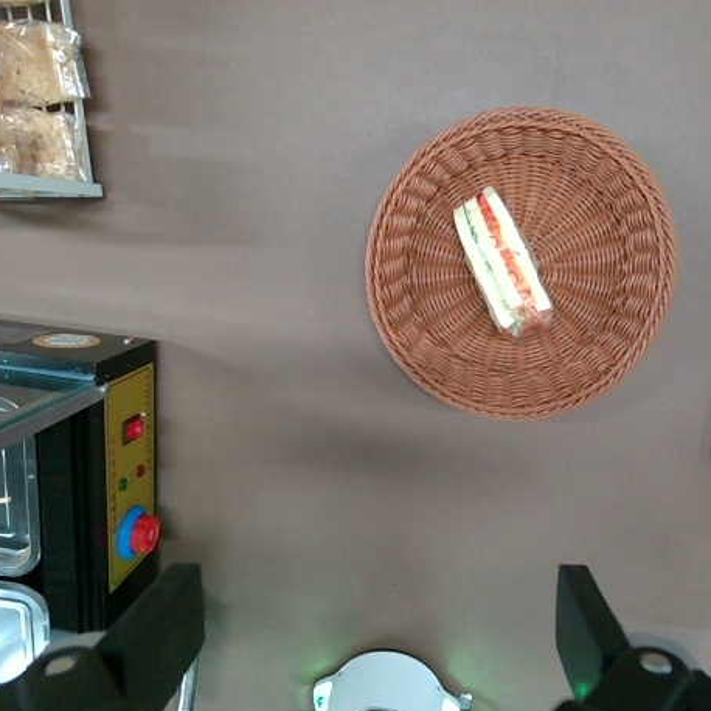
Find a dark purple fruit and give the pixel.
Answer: Not in frame
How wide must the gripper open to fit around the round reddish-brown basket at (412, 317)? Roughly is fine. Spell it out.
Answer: Two hundred ninety-two millimetres
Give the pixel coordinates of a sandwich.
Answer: (503, 264)
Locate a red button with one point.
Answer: (134, 429)
